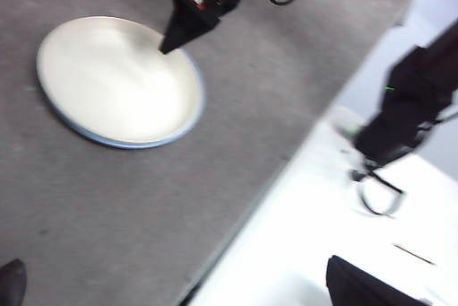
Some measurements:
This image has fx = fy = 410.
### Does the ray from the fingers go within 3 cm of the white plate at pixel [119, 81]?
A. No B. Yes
A

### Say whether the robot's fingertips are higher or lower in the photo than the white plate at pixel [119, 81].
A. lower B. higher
A

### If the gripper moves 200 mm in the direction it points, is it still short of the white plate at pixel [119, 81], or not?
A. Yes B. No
A

